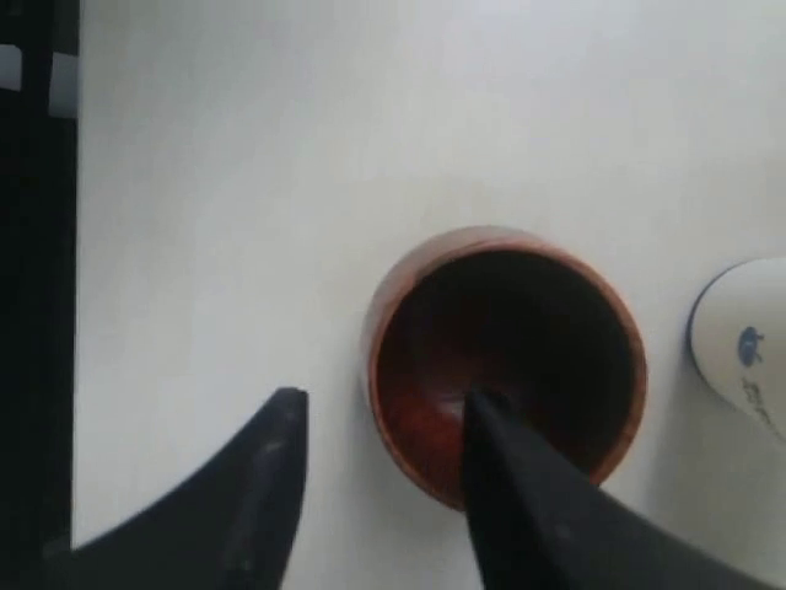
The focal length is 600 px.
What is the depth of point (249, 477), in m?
0.083
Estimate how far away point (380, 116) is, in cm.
22.1
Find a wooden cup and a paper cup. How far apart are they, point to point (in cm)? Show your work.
Wooden cup: at (516, 318), depth ≈ 21.0 cm
Paper cup: at (743, 349), depth ≈ 17.6 cm
Offset in the image plane ≈ 5.8 cm
Depth offset = 21.0 - 17.6 = 3.4 cm
Distance = √(offset in the image plane² + depth offset²) = √(5.8² + 3.4²) = 6.7 cm
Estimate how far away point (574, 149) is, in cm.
21.9
